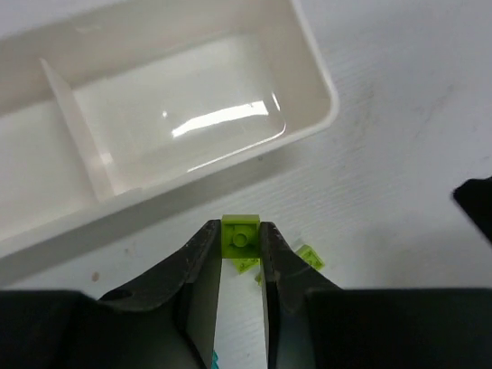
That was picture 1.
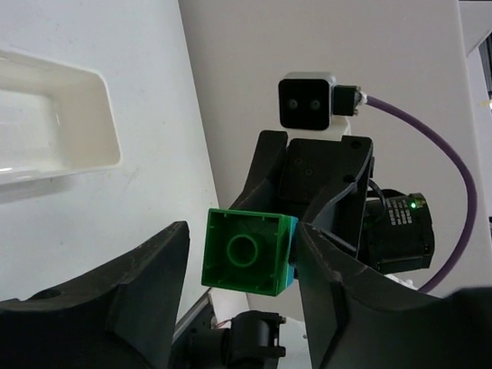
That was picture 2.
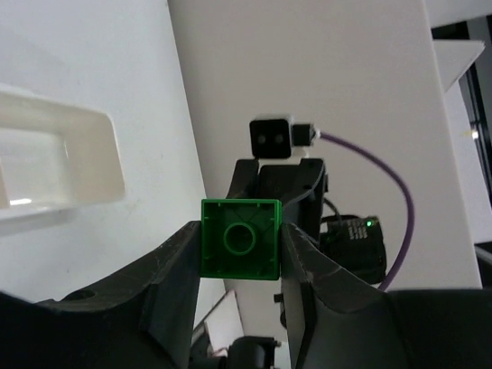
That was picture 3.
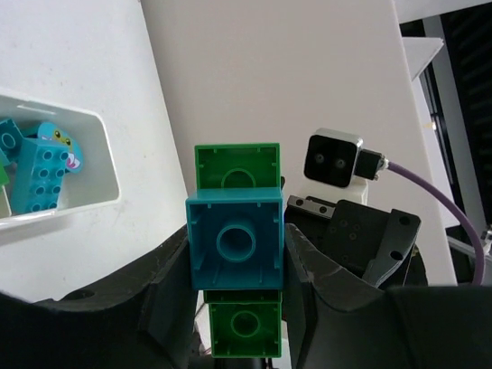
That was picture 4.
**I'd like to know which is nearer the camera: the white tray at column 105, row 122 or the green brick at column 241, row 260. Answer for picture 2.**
The green brick is the nearer one.

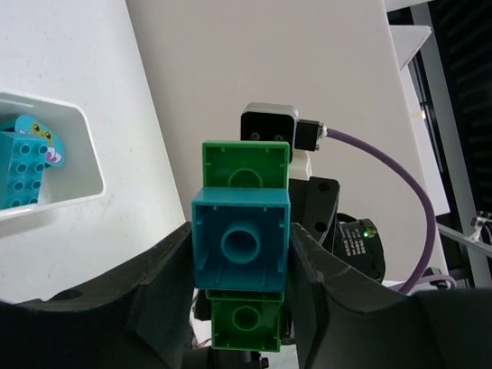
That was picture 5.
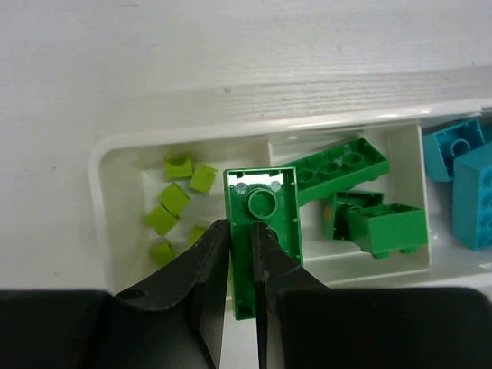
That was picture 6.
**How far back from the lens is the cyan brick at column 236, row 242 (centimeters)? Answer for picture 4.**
13 cm or so.

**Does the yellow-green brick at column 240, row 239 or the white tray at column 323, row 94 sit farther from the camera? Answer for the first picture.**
The white tray is more distant.

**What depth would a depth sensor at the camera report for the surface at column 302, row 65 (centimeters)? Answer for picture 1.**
20 cm.

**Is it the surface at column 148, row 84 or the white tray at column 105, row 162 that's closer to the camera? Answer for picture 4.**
Pretty sure it's the white tray at column 105, row 162.

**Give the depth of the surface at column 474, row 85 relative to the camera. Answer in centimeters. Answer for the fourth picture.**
369 cm.

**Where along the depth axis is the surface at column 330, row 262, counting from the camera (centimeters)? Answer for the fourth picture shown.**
The surface at column 330, row 262 sits about 10 cm away.

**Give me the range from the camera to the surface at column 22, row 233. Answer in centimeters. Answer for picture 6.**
23 cm from the camera.

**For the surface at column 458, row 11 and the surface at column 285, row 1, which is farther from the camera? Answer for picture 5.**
That's the surface at column 458, row 11.

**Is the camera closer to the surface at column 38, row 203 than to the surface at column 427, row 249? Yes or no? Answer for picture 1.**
yes

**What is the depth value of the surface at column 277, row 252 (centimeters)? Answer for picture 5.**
I'd say 12 cm.

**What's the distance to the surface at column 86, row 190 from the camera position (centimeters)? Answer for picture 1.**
Depth: 23 cm.

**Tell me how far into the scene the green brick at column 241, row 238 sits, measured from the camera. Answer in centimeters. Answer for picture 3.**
The green brick at column 241, row 238 sits about 15 cm away.

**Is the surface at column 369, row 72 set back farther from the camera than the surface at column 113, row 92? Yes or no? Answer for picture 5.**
yes

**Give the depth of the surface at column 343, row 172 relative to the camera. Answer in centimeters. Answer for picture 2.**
Close to 22 cm.

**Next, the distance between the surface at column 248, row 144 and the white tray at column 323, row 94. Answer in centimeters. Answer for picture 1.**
Best guess: 7 cm.

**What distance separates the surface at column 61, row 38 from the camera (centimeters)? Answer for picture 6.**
Somewhere near 23 cm.

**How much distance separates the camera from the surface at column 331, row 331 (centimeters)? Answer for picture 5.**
7 cm or so.

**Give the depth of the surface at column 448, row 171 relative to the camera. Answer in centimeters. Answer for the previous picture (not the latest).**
It's 386 cm away.

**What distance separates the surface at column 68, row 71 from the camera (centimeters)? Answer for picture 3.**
Depth: 43 cm.

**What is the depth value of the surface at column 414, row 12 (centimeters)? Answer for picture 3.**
It's about 72 cm away.

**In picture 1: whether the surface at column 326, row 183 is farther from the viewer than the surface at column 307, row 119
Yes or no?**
yes

